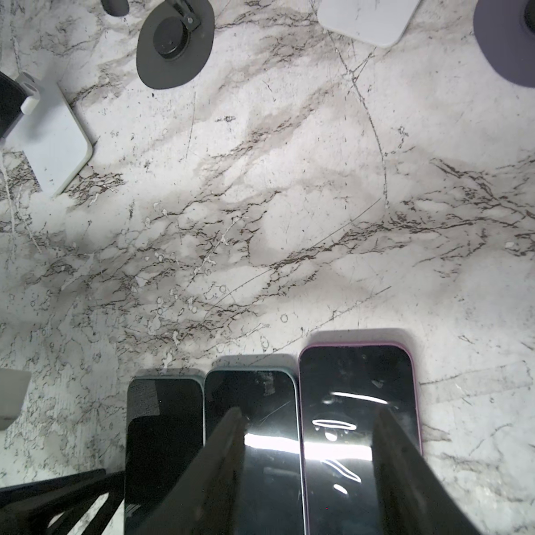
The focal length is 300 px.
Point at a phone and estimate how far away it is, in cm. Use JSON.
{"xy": [355, 380], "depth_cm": 18.1}
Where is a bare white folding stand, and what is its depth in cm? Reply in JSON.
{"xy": [373, 21], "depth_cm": 20.4}
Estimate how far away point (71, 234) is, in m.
0.281
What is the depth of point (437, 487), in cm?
6.3
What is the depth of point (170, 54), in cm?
26.0
